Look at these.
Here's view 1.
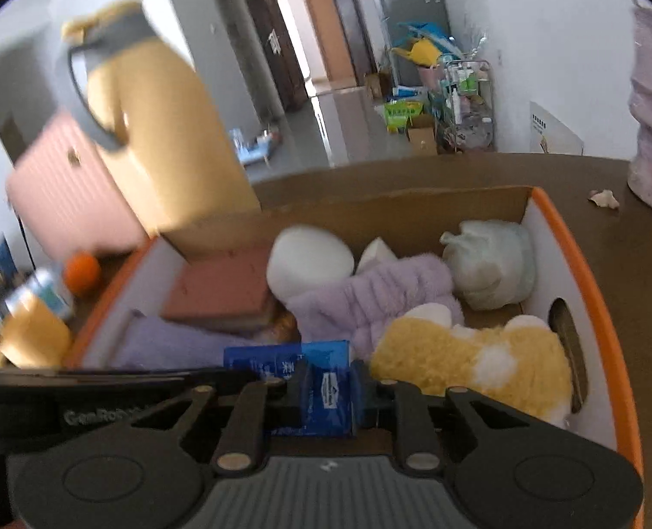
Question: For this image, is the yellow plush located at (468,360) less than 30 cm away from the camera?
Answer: Yes

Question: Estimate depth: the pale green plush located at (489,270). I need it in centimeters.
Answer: About 17.4 cm from the camera.

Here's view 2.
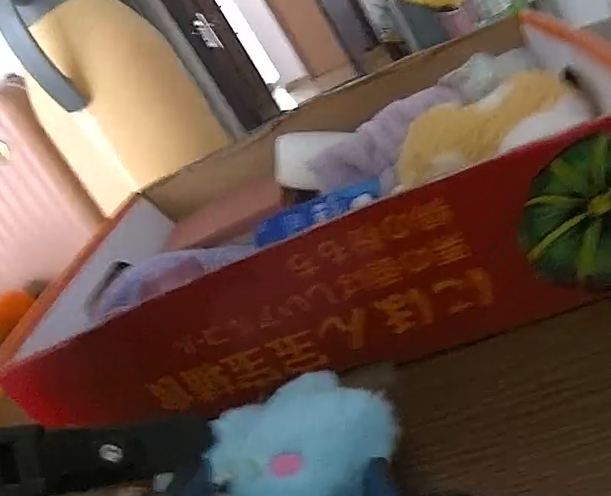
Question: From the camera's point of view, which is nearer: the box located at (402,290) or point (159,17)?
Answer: The closer one is the box located at (402,290).

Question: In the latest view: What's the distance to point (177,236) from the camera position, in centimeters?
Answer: 41.8 cm or so.

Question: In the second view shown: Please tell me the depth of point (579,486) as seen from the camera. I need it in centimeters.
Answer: Its depth is about 13.8 cm.

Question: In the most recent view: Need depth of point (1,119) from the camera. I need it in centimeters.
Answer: Depth: 50.7 cm.

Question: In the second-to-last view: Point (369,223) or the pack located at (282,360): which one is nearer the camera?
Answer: The nearer one is the pack located at (282,360).

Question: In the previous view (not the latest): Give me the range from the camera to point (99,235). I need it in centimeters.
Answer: About 40.1 cm.

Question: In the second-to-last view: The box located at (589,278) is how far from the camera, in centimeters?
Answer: Looks like 12.5 cm.

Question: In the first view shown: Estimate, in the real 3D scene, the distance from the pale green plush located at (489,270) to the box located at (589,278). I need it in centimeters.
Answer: 6.2 cm or so.

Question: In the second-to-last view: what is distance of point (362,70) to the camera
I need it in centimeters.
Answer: Looks like 377.6 cm.

